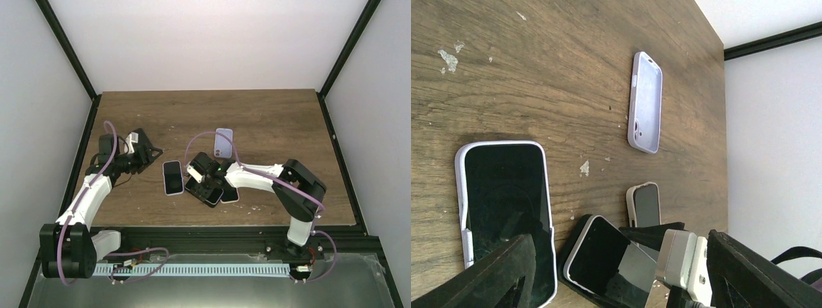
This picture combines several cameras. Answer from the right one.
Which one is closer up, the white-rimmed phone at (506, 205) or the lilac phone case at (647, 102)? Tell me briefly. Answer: The white-rimmed phone, it seems.
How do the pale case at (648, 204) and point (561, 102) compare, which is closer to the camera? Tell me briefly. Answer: Point (561, 102), I think.
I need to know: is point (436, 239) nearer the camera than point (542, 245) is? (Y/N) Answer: Y
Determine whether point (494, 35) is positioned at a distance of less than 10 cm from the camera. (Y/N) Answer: N
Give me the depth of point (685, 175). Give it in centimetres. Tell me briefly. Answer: Maybe 52.2 cm.
